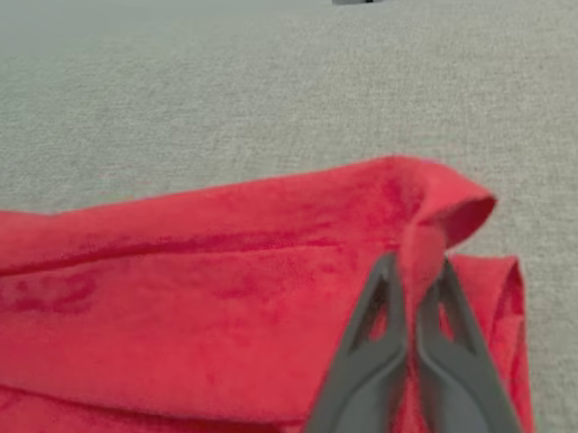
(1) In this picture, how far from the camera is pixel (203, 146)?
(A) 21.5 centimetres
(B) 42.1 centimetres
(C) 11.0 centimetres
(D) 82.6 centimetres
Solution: A
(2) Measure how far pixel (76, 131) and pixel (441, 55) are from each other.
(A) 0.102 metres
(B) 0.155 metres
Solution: B
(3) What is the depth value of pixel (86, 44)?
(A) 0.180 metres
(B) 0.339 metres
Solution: B
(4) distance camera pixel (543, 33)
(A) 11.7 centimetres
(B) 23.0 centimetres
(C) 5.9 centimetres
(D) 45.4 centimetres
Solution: B
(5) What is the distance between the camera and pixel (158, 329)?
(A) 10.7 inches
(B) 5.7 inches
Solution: B
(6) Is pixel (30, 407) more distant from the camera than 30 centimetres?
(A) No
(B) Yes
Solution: A
